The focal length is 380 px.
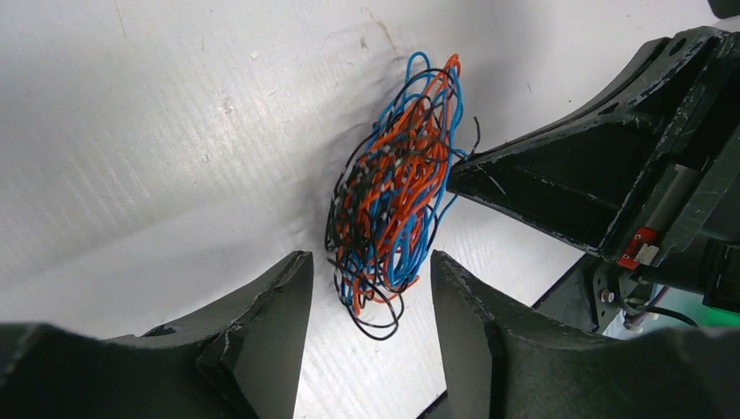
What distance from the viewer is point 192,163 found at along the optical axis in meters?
0.162

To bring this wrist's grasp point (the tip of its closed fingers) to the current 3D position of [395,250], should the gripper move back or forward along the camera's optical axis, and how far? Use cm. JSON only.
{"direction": "forward", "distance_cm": 4.3}

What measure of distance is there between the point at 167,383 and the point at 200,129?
137 mm

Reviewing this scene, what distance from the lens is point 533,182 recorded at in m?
0.191

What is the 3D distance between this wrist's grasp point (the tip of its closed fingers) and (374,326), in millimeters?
92

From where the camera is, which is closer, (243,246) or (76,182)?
(76,182)

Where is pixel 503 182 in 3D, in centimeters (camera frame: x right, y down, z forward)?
(6.7, -1.8, 19.7)

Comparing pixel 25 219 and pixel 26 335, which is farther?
pixel 25 219

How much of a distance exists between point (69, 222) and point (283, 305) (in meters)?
0.104

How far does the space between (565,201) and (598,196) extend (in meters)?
0.014

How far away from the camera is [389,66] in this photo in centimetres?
20.8

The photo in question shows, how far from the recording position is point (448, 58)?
0.229 metres

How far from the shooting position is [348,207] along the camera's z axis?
0.613 feet

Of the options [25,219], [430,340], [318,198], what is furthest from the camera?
[430,340]

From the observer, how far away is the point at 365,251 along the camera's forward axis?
184mm

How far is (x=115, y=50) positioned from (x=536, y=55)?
25.9 cm

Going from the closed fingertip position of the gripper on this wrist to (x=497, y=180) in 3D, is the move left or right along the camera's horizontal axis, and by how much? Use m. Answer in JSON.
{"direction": "right", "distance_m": 0.066}

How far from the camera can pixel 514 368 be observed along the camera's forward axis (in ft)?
0.198

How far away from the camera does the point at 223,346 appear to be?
0.209 ft

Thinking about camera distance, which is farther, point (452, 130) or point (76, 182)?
point (452, 130)

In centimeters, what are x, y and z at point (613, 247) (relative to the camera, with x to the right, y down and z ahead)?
(11.1, 1.4, 17.4)

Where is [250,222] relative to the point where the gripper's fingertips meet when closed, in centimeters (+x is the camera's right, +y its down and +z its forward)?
(-5.8, -1.6, 3.0)

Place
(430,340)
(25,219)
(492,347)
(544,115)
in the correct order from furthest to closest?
(544,115) > (430,340) > (25,219) > (492,347)

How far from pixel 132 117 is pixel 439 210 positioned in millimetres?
171

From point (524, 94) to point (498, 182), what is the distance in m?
0.112

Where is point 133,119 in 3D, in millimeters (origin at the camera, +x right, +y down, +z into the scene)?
(-97, -39, 149)

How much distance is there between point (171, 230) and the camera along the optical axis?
0.162m
